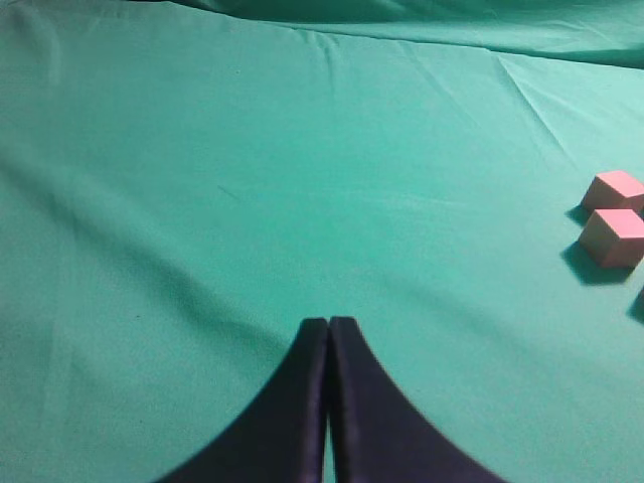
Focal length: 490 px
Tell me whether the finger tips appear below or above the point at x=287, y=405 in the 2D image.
above

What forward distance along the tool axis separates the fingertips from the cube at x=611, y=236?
~20.8 cm

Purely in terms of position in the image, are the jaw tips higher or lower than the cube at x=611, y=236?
lower

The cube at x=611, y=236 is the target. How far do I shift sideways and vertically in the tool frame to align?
18.9 cm right and 5.4 cm down

